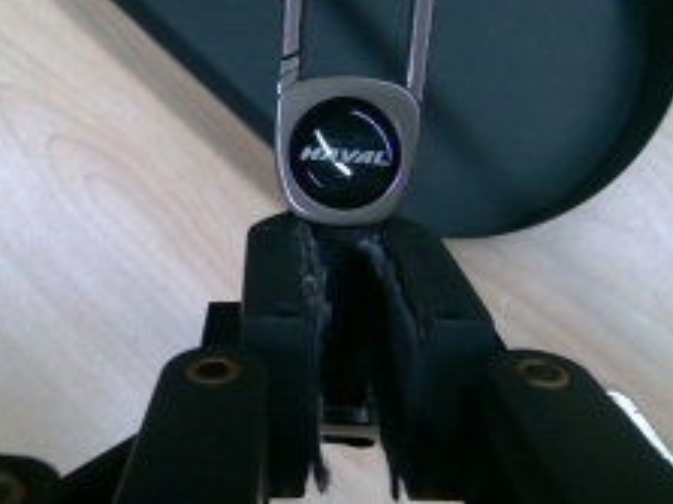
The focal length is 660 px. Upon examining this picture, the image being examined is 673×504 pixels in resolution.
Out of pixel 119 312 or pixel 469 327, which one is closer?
pixel 469 327

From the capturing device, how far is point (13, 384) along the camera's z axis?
248mm

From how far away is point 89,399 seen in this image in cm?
24.9

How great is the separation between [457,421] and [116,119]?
0.682 feet

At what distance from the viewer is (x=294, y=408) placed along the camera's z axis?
3.13 inches

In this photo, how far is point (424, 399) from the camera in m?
0.08

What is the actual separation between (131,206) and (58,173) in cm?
3.1

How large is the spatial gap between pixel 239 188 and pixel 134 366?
0.264ft

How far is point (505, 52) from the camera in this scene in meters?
0.25

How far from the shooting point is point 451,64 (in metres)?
0.25

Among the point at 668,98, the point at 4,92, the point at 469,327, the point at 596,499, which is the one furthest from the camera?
the point at 4,92

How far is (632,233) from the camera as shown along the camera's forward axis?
257mm

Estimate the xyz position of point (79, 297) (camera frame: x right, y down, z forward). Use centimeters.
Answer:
(-10.0, 1.8, 24.8)

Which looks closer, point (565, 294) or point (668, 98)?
point (668, 98)

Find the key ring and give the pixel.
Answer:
(348, 113)

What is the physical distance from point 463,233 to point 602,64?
83mm

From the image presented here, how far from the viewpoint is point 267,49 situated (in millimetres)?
247

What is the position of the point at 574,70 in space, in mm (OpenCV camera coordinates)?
(88, -68, 252)
